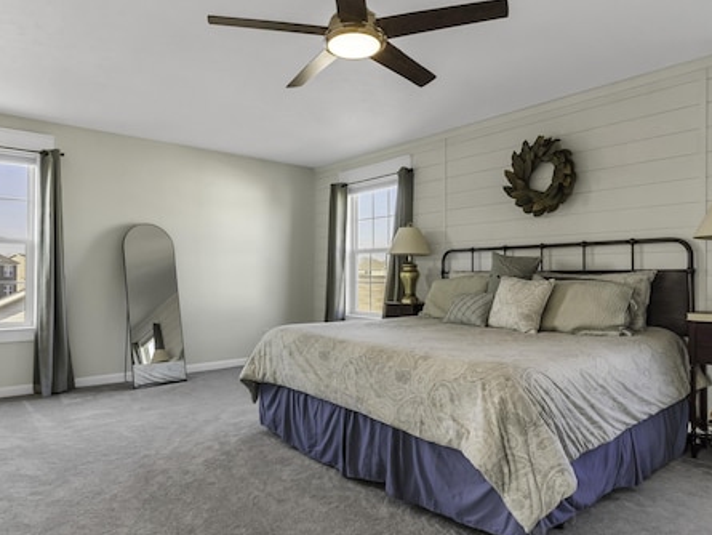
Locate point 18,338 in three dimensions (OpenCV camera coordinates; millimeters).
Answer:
(-3061, 645, 4182)

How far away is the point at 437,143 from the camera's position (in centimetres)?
502

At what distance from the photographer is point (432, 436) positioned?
2248mm

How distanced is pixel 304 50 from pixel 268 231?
3.15m

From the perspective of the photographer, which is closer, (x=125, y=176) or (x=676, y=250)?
(x=676, y=250)

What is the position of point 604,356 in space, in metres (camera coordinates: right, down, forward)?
(1.21, 0.44, 2.57)

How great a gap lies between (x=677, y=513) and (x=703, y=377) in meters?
1.13

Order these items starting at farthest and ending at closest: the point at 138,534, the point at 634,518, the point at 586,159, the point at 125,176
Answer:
the point at 125,176 → the point at 586,159 → the point at 634,518 → the point at 138,534

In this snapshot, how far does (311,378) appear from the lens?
9.61 feet

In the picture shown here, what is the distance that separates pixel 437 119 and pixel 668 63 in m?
1.70

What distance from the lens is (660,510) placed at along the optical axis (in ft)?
8.08

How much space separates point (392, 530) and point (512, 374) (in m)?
0.86

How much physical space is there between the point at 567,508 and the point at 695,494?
0.97 m

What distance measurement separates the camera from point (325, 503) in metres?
2.39

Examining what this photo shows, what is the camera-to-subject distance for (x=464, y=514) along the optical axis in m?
2.18

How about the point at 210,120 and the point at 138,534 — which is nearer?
the point at 138,534

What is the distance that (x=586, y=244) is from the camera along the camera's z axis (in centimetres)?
396

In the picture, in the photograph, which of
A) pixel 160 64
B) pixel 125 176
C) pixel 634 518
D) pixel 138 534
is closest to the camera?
pixel 138 534

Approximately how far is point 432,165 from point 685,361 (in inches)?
107

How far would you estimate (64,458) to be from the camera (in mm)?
2781

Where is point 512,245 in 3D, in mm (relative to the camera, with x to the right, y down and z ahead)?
(1324, -183, 4399)

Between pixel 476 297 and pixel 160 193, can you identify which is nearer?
pixel 476 297

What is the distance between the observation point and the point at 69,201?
4466 millimetres
